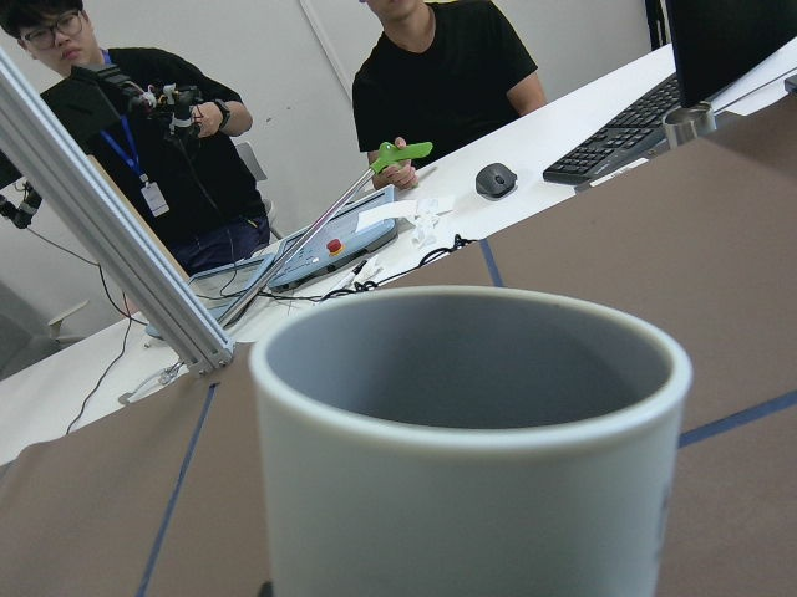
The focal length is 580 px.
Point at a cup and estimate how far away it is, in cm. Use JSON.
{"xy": [466, 440], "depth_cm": 9.0}
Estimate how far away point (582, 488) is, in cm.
9.4
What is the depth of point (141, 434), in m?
0.75
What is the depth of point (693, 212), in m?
0.58
